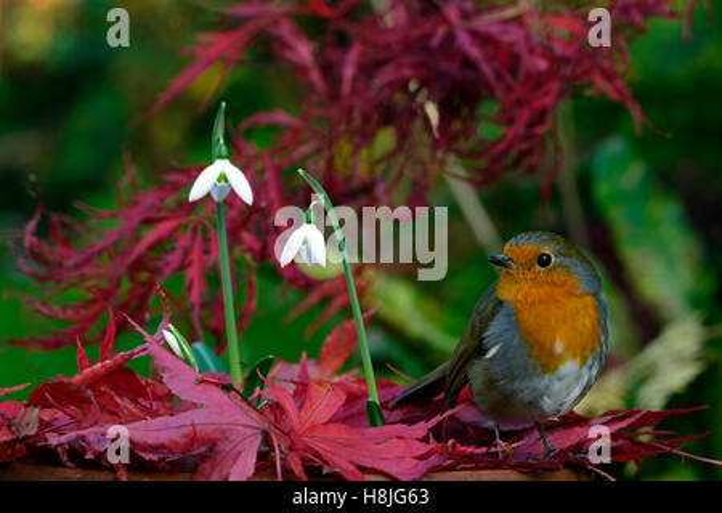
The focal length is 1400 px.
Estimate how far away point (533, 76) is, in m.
0.98
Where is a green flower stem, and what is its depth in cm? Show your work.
Pixel: (356, 308)
Endpoints: (302, 170), (382, 424)
Apparent size = √((382 - 302)² + (424 - 170)²) = 266 px
Physical size ≈ 13.9 cm
Depth = focal length × physical size / apparent size = 1400 × 13.9 / 266 = 73.2 cm
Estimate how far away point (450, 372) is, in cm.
80.2
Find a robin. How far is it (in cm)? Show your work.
Pixel: (528, 337)
Endpoints: (482, 412), (581, 252)
Apparent size = √((581 - 482)² + (412 - 252)²) = 188 px
Physical size ≈ 10.6 cm
Depth = focal length × physical size / apparent size = 1400 × 10.6 / 188 = 78.9 cm
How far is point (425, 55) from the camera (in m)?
0.99
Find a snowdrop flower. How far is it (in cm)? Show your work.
Pixel: (222, 183)
Endpoints: (193, 183), (249, 185)
Apparent size = √((249 - 193)² + (185 - 183)²) = 56 px
Physical size ≈ 2.9 cm
Depth = focal length × physical size / apparent size = 1400 × 2.9 / 56 = 72.5 cm
